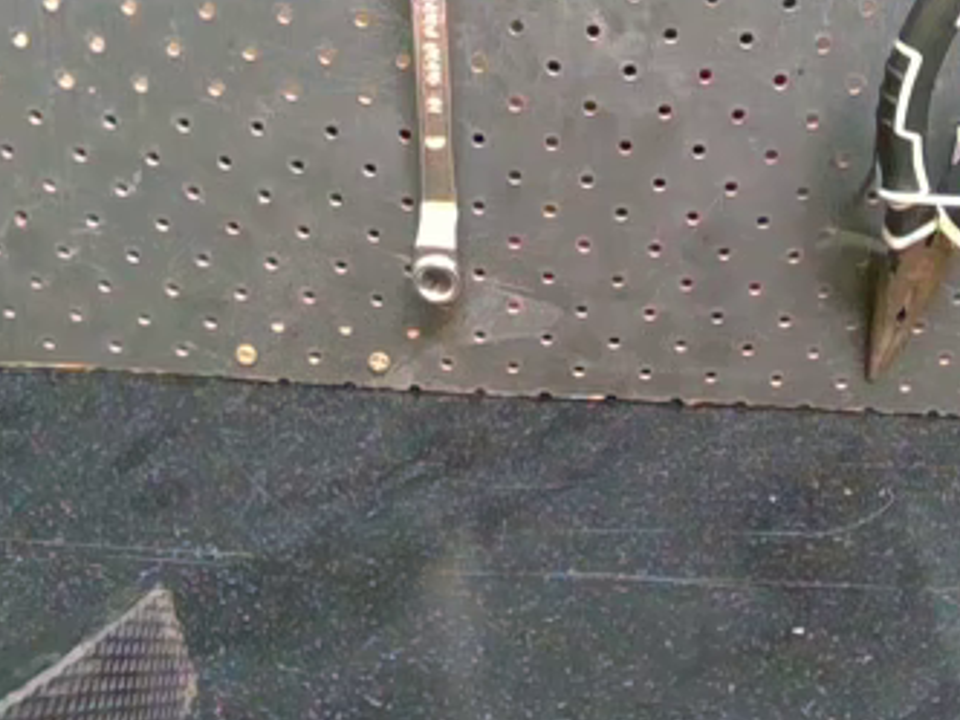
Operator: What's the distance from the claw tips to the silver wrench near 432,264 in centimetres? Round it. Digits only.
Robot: 25
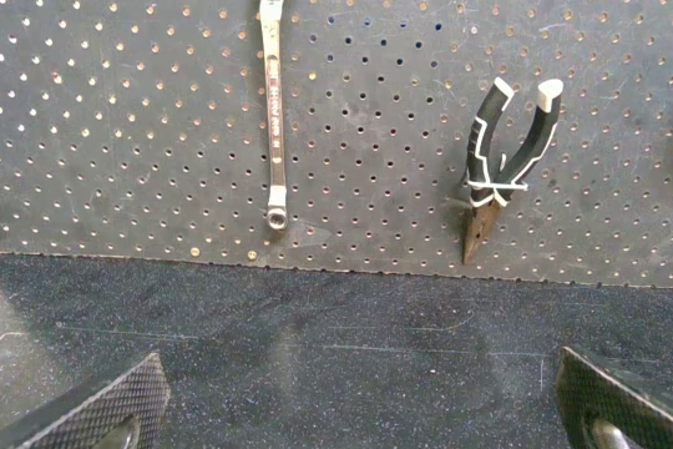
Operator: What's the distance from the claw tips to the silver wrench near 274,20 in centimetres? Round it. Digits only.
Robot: 25
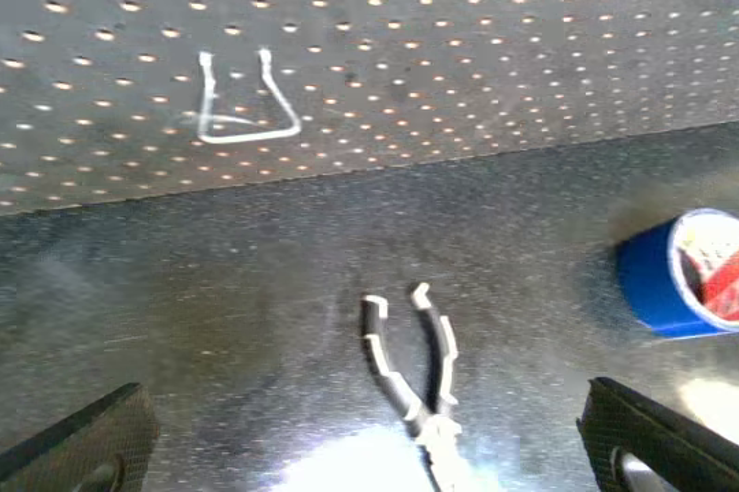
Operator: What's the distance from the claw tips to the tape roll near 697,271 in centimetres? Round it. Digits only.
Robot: 38
